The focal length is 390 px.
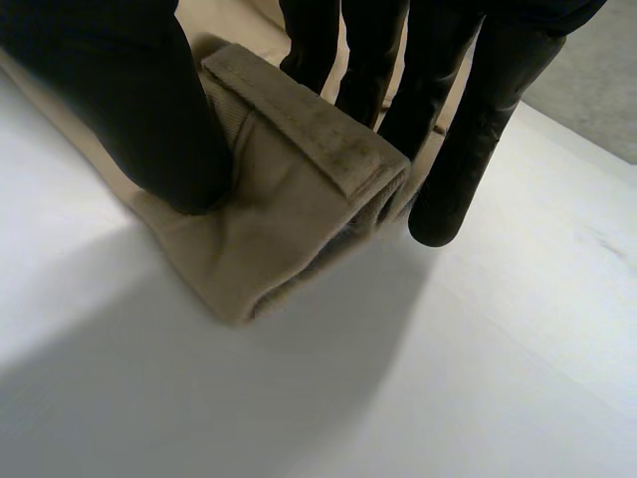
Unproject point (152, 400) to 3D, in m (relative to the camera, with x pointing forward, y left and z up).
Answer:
(0.091, 0.038, -0.039)

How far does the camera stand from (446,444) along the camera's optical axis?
0.11m

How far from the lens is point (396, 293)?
0.14 m

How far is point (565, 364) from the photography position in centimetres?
15.5

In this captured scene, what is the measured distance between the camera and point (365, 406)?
0.355 ft

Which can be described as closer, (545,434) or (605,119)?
(545,434)

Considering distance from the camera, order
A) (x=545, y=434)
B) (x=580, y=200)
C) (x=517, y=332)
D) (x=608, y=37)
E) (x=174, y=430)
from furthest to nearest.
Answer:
1. (x=608, y=37)
2. (x=580, y=200)
3. (x=517, y=332)
4. (x=545, y=434)
5. (x=174, y=430)

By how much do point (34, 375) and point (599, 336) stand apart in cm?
21.5

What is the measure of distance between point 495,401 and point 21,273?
0.14 m

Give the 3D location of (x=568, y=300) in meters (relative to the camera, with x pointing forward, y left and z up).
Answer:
(0.191, -0.125, -0.032)

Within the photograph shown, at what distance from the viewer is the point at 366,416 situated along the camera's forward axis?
0.11 meters

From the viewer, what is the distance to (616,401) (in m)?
0.15

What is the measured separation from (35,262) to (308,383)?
0.08 m

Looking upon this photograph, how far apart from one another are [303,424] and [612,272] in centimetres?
22.9

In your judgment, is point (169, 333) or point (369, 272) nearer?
point (169, 333)

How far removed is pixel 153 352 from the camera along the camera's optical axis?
3.87 inches

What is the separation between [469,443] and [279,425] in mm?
58

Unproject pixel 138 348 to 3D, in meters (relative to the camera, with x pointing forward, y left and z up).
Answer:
(0.098, 0.044, -0.028)

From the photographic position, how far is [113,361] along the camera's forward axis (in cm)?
9.4

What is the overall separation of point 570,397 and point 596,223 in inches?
7.65

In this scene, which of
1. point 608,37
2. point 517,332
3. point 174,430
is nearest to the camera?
point 174,430

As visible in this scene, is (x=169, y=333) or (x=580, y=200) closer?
(x=169, y=333)

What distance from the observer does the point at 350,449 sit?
0.323 feet
